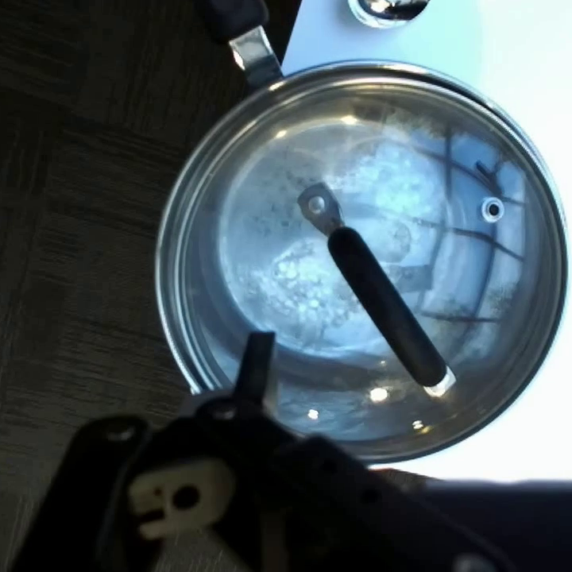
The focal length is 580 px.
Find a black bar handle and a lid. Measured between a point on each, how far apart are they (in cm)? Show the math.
Black bar handle: at (361, 272), depth ~ 20.9 cm
Lid: at (376, 132), depth ~ 29.7 cm
Gap across the image ~ 7.5 cm
Depth gap = 29.7 - 20.9 = 8.8 cm
Distance = sqrt(gap across the image**2 + depth gap**2) = sqrt(7.5**2 + 8.8**2) = 11.6 cm
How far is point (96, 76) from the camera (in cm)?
84.8
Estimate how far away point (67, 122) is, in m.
0.858
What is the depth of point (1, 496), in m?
0.984
